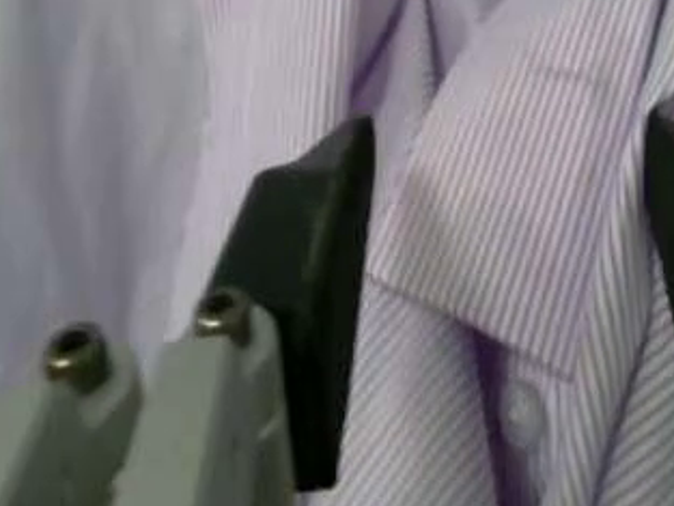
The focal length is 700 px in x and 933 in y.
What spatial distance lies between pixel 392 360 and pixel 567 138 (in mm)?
51

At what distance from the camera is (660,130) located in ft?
0.421

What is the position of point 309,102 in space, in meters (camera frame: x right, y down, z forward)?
(-0.006, -0.028, 0.175)

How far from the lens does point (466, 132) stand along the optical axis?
5.85 inches

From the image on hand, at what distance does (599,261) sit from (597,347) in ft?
0.043

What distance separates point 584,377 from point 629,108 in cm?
4.4

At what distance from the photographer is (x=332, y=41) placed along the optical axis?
0.176 meters

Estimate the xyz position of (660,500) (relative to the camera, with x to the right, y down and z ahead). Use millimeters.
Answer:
(65, 38, 136)

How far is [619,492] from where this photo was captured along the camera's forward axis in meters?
0.139

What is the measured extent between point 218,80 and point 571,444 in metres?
0.117

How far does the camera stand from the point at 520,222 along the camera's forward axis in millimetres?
143

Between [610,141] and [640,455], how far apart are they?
0.049m

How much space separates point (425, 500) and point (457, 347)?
0.024m

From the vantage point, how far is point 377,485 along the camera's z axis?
0.145 meters

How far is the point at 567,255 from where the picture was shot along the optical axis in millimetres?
141

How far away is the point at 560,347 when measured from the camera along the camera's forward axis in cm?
14.0

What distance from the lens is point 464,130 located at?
0.488 feet

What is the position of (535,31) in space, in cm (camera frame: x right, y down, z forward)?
(4.4, -3.7, 15.0)
